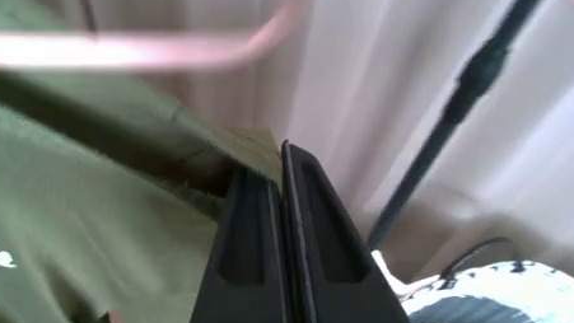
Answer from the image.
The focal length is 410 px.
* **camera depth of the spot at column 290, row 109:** 78.3 cm.
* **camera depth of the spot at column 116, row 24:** 70.6 cm.
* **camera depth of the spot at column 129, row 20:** 69.5 cm.
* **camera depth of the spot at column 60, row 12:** 66.7 cm.
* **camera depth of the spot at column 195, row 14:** 65.9 cm.
